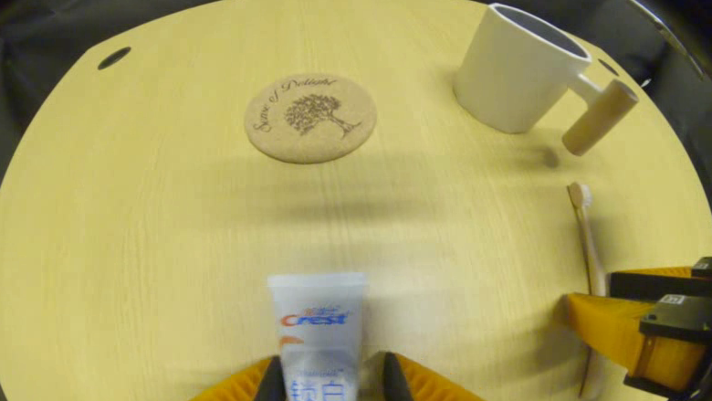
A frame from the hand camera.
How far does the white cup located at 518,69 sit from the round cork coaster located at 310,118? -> 153 millimetres
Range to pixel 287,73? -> 223 millimetres
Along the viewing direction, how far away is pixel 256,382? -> 102 millimetres
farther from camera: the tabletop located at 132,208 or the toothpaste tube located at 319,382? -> the tabletop
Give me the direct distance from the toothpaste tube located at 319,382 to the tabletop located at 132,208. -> 175 millimetres
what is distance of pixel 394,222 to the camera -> 172 millimetres
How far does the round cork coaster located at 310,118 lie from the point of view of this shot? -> 197 millimetres
